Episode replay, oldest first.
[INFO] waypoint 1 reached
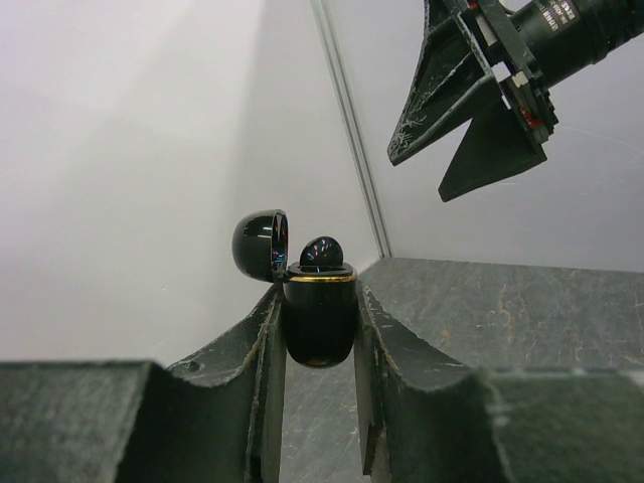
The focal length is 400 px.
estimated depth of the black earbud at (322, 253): 5.5 inches
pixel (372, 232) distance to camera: 43.4 inches
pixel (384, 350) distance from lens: 3.4 inches
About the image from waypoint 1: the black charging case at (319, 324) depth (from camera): 4.7 inches
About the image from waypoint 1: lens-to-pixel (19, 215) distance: 22.4 inches
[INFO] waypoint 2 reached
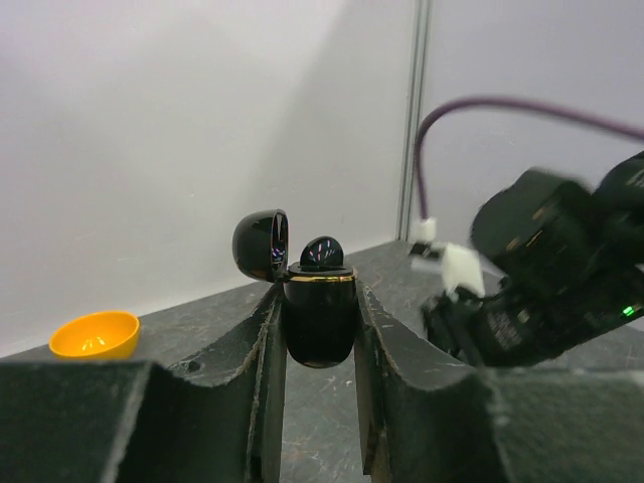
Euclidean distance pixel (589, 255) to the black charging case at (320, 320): 7.6 inches
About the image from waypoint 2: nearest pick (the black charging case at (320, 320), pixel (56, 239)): the black charging case at (320, 320)
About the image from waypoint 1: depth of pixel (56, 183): 23.6 inches
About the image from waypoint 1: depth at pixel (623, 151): 25.9 inches
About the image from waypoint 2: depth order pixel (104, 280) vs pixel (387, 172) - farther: pixel (387, 172)
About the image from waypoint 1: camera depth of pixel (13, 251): 22.3 inches
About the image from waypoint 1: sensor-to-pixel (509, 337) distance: 24.2 inches
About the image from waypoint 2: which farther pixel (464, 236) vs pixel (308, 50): pixel (464, 236)
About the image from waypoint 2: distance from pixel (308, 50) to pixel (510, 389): 33.7 inches
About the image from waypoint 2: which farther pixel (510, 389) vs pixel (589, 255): pixel (589, 255)
